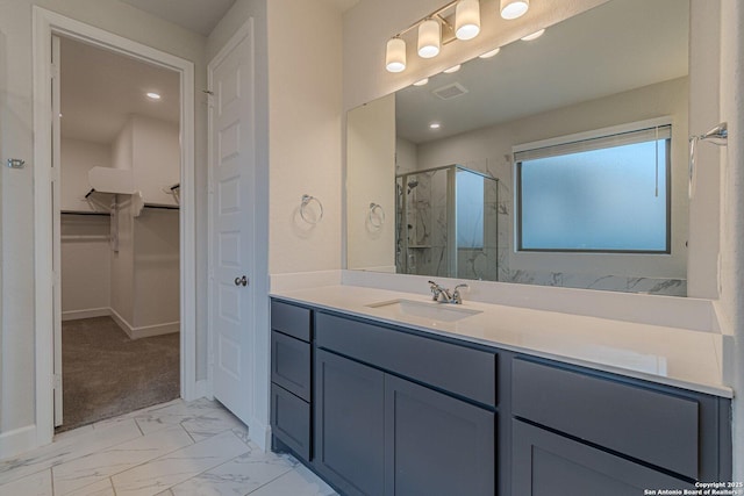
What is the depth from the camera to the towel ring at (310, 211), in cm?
204.5
